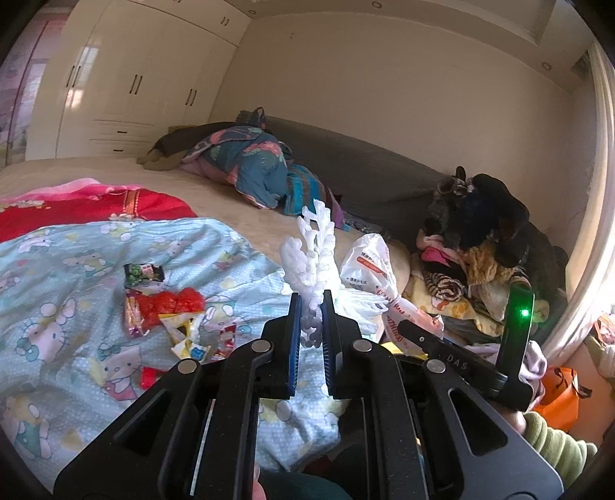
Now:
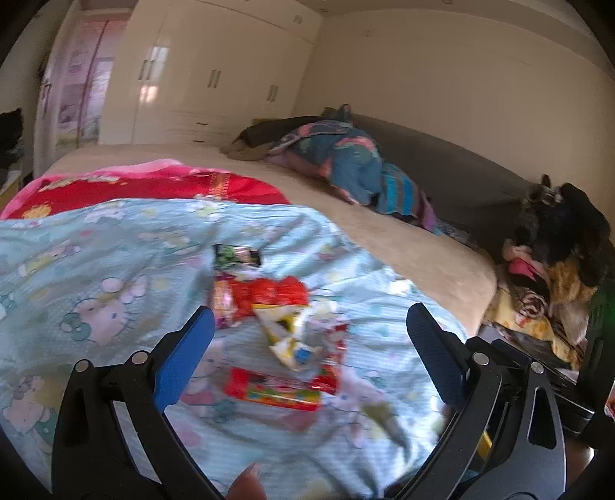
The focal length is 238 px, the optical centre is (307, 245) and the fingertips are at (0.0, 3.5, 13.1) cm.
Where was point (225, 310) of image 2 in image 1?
[135, 322]
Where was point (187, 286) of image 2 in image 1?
[105, 304]
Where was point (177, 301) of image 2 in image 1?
[98, 318]
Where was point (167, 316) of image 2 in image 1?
[92, 331]
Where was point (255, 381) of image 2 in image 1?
[160, 376]
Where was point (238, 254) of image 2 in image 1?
[144, 271]
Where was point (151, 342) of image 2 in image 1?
[83, 353]
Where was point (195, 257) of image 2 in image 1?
[110, 277]
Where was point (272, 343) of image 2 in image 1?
[174, 345]
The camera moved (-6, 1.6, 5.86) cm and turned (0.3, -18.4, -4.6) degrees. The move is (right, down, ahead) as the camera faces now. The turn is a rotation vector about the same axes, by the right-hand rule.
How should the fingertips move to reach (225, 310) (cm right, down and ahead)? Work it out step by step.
In image 1: (135, 322)
Lens distortion: too large to triangulate
Estimated depth ~ 27.8 cm
Right of the camera ~ -10.4 cm
Down from the camera ~ 8.3 cm
Offset = (right, down, depth) - fingertips = (-10.4, 8.3, 27.8) - (0.0, 3.5, 13.1) = (-10.4, 4.8, 14.7) cm
Between the fingers? no
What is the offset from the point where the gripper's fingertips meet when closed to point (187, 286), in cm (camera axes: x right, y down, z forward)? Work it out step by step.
In image 1: (105, 304)
Lens distortion: too large to triangulate
Estimated depth ~ 27.3 cm
Right of the camera ~ -15.4 cm
Down from the camera ~ 5.3 cm
Offset = (right, down, depth) - fingertips = (-15.4, 5.3, 27.3) - (0.0, 3.5, 13.1) = (-15.4, 1.8, 14.2) cm
Between the fingers? no
